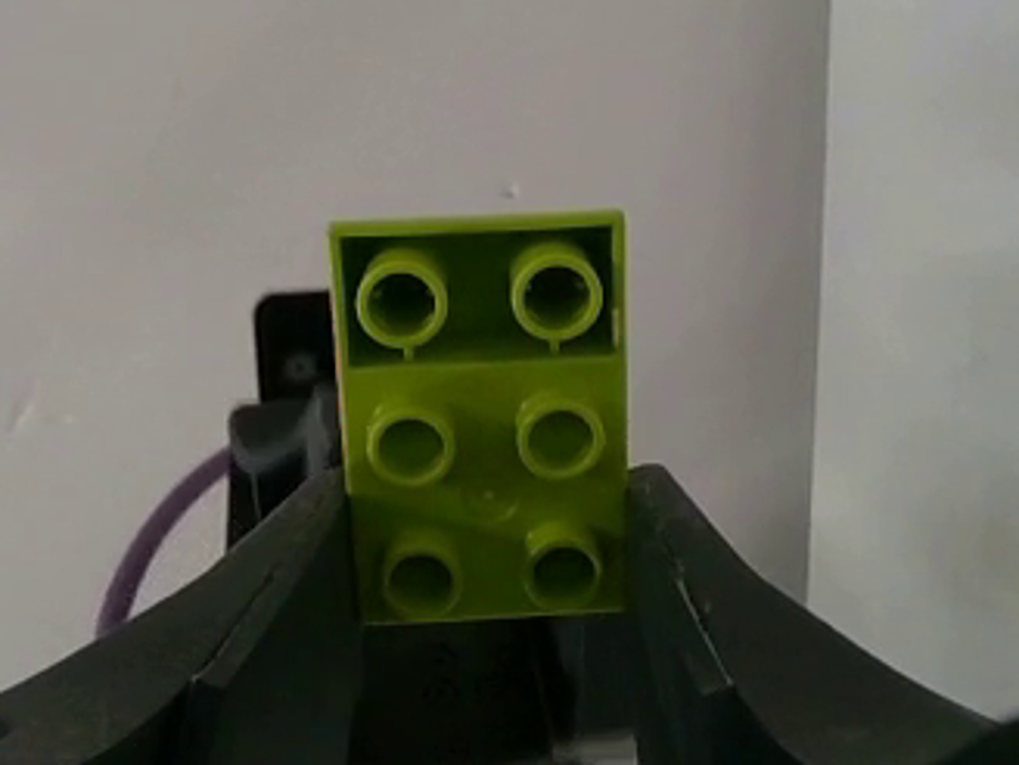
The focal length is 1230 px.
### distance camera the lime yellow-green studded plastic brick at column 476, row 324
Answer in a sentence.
The lime yellow-green studded plastic brick at column 476, row 324 has a depth from the camera of 14.3cm.

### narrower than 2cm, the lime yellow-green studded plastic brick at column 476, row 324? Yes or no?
No

